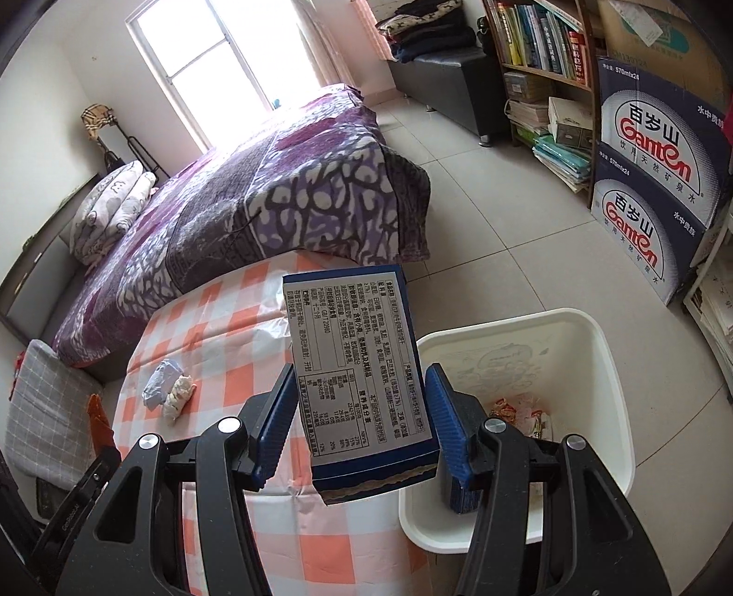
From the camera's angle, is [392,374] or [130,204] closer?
[392,374]

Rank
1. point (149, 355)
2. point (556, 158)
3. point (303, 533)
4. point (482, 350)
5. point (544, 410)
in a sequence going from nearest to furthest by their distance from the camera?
point (303, 533), point (482, 350), point (544, 410), point (149, 355), point (556, 158)

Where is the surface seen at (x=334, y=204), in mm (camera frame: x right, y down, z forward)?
(-56, -164, 483)

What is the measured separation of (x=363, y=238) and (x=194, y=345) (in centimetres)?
35.0

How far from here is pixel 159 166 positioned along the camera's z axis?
6.666 feet

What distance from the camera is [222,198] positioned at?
588 mm

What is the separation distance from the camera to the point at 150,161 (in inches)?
76.16

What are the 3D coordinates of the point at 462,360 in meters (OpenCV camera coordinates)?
(0.115, 0.075, 0.325)

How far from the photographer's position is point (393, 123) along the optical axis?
5.022 ft

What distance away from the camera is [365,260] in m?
0.511

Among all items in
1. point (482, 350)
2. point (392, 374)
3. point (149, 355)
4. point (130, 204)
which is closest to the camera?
point (392, 374)

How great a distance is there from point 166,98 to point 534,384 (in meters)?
3.042

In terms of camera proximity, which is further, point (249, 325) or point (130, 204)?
point (130, 204)

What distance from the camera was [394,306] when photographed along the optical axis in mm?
126

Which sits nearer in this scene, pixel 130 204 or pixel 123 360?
pixel 123 360

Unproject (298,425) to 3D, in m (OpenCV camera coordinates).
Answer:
(-0.075, 0.141, 0.288)

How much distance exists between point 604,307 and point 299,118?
3.632 ft

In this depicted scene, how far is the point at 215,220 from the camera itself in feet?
1.734

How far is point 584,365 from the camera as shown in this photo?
0.827 ft

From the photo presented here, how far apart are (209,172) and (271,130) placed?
0.989 ft

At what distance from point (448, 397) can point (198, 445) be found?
0.266ft

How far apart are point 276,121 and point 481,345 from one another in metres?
1.235

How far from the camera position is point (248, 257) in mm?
542
